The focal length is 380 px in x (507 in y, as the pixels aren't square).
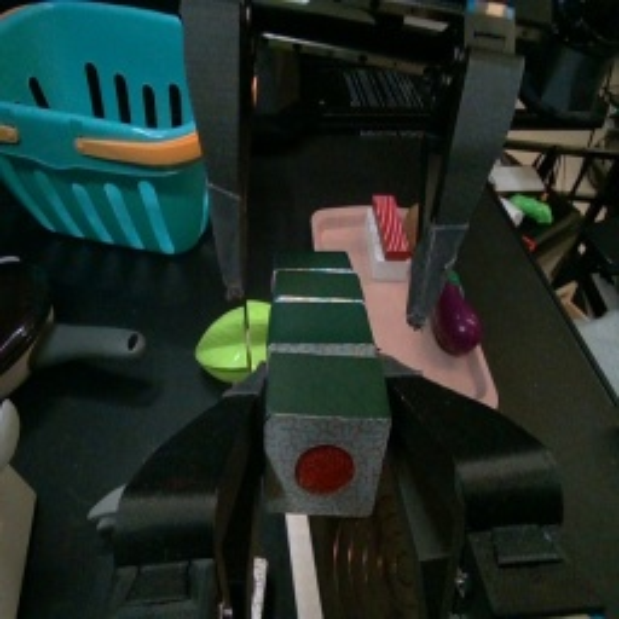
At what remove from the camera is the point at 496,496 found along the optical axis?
72mm

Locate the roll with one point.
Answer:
[327, 388]

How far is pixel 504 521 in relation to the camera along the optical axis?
0.236 feet

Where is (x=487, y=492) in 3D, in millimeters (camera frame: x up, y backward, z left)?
(-26, -72, -34)

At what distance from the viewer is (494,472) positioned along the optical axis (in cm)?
7.3

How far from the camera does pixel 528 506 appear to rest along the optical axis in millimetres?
72

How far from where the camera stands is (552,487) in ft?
0.24

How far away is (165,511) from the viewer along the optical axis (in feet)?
0.23

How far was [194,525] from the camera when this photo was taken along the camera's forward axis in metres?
0.07

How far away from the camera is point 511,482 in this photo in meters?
0.07
